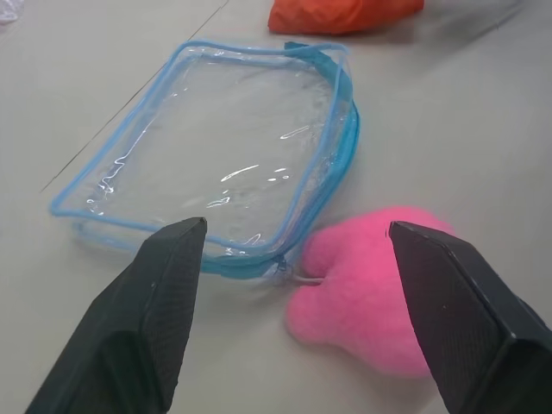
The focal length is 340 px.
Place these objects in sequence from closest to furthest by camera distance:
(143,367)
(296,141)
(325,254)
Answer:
1. (143,367)
2. (325,254)
3. (296,141)

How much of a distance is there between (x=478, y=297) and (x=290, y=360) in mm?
155

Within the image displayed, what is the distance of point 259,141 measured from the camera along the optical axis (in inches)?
11.88

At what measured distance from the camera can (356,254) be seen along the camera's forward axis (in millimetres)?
190

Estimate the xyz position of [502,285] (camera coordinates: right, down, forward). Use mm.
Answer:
(44, 15, 65)

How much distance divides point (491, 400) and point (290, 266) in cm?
16.8

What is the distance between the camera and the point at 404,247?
94 mm

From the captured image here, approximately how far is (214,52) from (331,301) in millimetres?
348

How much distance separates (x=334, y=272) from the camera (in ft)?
0.633

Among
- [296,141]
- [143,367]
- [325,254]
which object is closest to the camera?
[143,367]

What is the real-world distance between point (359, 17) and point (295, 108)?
14.0 cm

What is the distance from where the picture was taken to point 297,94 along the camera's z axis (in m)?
0.337

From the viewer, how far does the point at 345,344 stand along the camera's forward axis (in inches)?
7.00

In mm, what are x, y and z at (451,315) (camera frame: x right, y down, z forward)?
(36, 22, 69)

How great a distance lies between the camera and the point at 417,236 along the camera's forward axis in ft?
0.283

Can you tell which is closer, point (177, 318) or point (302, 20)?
point (177, 318)

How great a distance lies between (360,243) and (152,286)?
0.148 metres

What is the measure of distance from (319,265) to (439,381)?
138 millimetres

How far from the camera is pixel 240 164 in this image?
286mm

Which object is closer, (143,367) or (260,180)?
(143,367)

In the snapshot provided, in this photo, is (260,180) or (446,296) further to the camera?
(260,180)

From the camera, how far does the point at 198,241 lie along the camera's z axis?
0.317ft

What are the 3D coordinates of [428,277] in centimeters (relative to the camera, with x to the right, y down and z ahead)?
(3.5, 1.6, 7.8)
